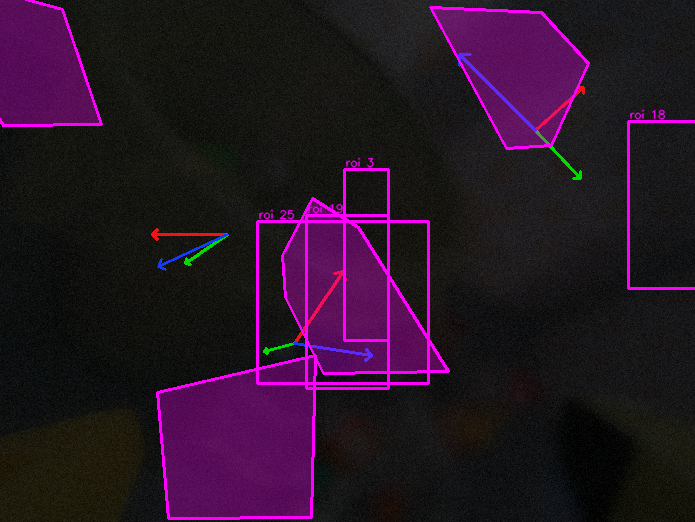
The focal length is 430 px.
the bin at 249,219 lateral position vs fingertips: 4.2 centimeters left
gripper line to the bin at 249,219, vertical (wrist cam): 0.9 centimeters up
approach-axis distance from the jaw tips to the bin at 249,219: 10.2 centimeters
